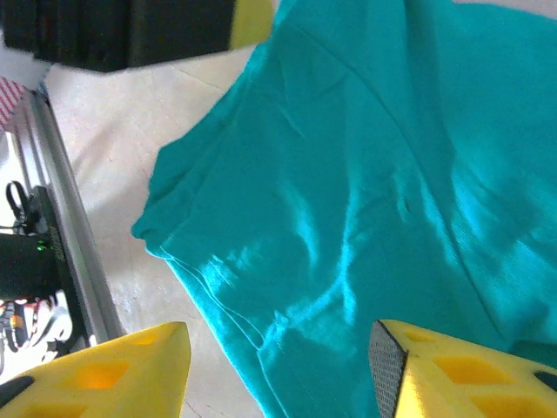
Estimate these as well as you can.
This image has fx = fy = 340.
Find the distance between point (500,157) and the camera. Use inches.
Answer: About 5.2 in.
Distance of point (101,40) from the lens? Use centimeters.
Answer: 10.9 cm.
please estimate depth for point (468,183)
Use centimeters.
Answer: Approximately 13.6 cm.
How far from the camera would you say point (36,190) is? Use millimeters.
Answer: Looks like 381 mm.
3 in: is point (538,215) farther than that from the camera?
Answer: yes
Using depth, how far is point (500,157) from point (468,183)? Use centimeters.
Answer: It comes to 1.5 cm.
